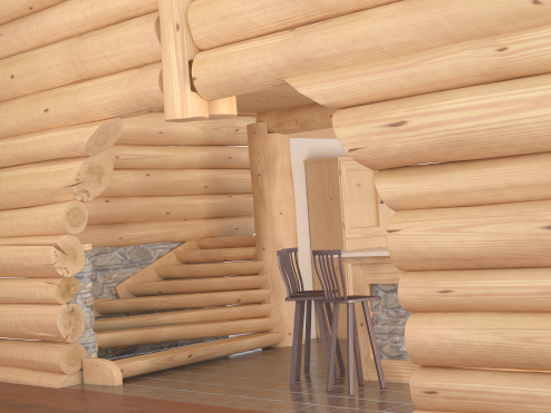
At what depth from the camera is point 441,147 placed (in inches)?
279

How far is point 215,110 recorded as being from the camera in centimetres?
914

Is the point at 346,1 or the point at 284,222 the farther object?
the point at 284,222

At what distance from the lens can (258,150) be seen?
12.8m

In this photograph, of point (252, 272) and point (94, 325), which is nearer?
point (94, 325)

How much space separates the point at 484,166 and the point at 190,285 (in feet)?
21.0

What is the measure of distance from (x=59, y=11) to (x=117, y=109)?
1.43 metres

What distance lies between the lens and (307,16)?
8.01 meters

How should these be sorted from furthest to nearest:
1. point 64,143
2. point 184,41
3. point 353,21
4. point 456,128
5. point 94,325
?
1. point 94,325
2. point 64,143
3. point 184,41
4. point 353,21
5. point 456,128

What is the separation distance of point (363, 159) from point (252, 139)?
5404 mm

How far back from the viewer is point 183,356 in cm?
1119

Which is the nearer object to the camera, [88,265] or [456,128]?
[456,128]

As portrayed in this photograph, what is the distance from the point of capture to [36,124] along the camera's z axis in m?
10.6

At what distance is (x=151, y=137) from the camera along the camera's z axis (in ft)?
42.6

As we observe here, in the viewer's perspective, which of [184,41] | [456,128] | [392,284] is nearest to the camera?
[456,128]

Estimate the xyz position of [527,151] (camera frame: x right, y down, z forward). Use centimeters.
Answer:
(169, -37, 679)

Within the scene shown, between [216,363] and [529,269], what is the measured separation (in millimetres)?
5508

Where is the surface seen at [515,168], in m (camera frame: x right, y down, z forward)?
(1.63, -0.26, 6.82)

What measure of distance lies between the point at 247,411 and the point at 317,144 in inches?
233

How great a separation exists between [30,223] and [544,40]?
6266mm

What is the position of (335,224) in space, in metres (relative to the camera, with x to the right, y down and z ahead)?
(0.78, 0.24, 13.14)

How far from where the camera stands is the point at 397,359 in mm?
9559

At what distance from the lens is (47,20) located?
34.0 feet
